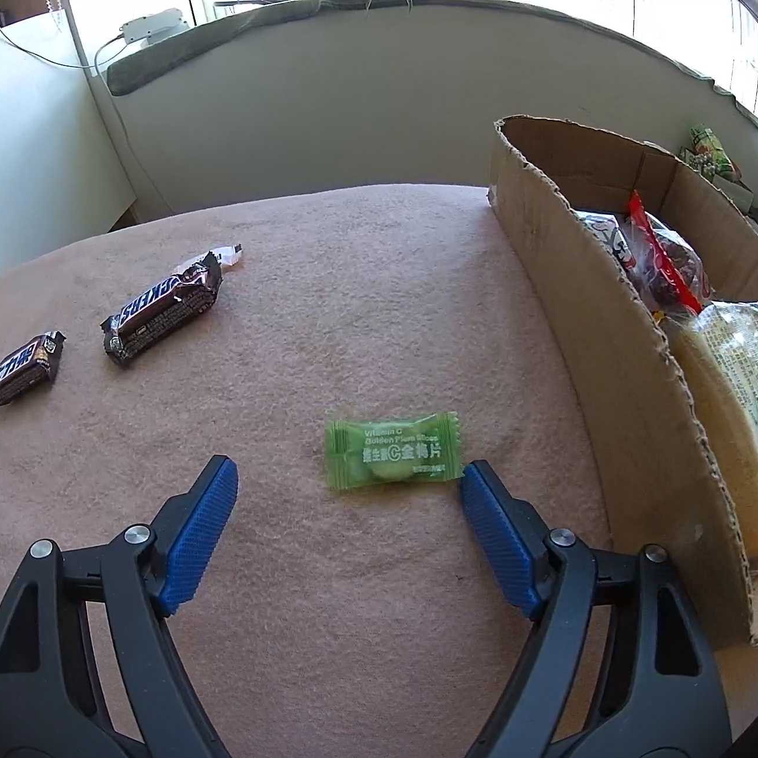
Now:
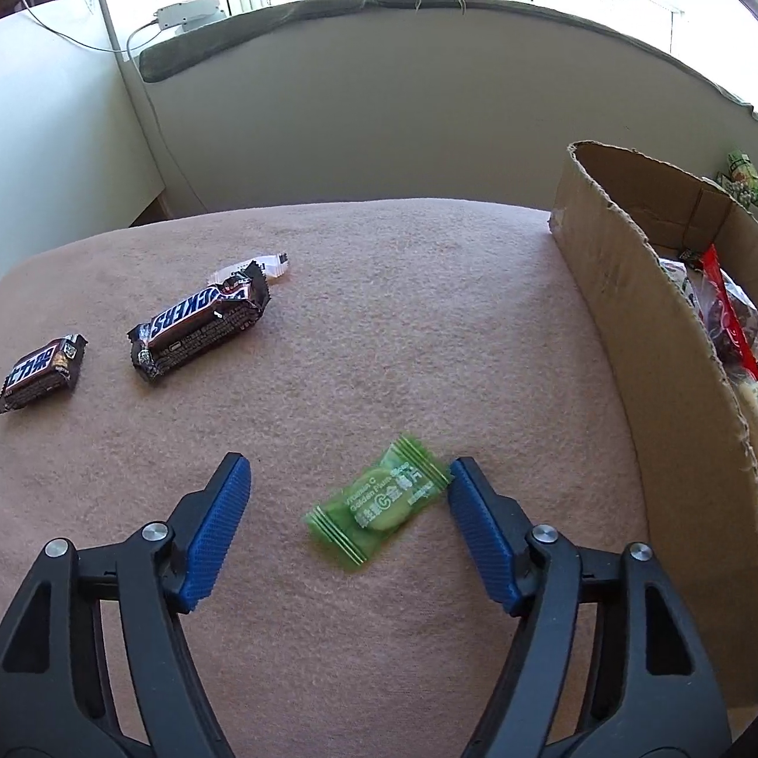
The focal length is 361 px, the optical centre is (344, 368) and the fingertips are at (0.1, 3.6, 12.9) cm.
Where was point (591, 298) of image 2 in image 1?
[525, 258]
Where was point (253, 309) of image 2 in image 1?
[208, 292]
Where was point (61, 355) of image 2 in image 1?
[42, 350]
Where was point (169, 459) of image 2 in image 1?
[137, 429]
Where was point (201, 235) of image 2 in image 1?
[166, 234]
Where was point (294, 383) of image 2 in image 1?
[244, 353]
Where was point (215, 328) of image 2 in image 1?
[175, 311]
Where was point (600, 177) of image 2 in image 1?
[526, 146]
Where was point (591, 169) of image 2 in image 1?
[516, 139]
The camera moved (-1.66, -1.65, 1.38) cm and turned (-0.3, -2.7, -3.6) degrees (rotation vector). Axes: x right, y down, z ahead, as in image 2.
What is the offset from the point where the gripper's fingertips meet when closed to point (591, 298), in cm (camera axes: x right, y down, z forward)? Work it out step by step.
In image 1: (525, 258)
Lens distortion: too large to triangulate
Depth: about 14.0 cm
Right of the camera: about 11.8 cm
Down from the camera: about -3.4 cm
Offset = (right, down, depth) - fingertips = (11.8, -3.4, 14.0) - (0.1, 3.6, 12.9) = (11.7, -7.0, 1.1) cm
Would closing now pinch that exact spot? no
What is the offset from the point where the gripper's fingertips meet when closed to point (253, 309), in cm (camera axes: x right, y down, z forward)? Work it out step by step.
In image 1: (208, 292)
Lens distortion: too large to triangulate
Depth: about 15.9 cm
Right of the camera: about -4.2 cm
Down from the camera: about -2.7 cm
Offset = (right, down, depth) - fingertips = (-4.2, -2.7, 15.9) - (0.1, 3.6, 12.9) = (-4.3, -6.3, 3.0) cm
Would closing now pinch that exact spot? no
